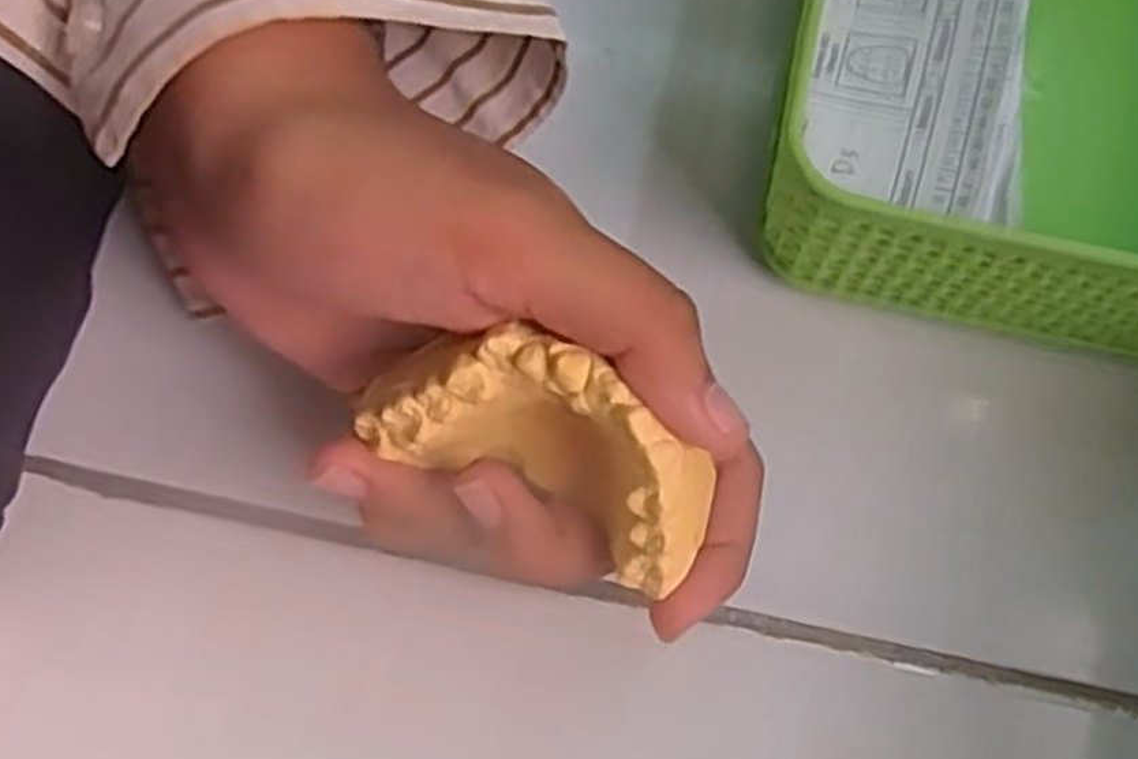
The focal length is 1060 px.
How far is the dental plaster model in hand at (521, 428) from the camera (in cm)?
20.0
